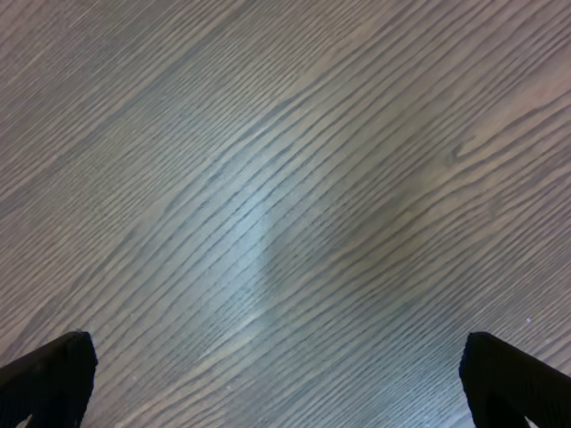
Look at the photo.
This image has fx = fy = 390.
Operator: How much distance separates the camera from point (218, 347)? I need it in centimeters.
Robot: Approx. 32 cm
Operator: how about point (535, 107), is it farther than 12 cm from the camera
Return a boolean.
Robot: True
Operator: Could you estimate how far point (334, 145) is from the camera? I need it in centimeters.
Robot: Approx. 32 cm
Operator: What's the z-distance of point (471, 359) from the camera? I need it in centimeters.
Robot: Approx. 9 cm
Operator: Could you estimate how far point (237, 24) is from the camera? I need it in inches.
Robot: Approx. 13 in
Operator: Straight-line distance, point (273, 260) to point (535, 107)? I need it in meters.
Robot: Approx. 0.24 m
